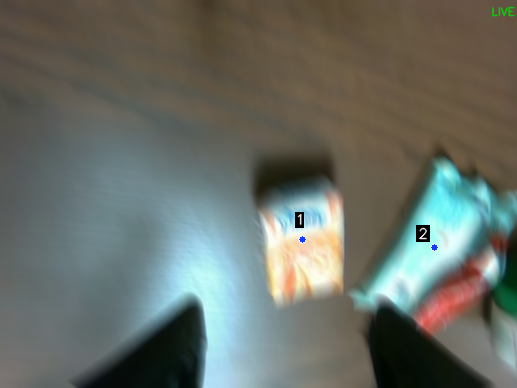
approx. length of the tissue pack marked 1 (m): 0.072
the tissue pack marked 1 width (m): 0.050
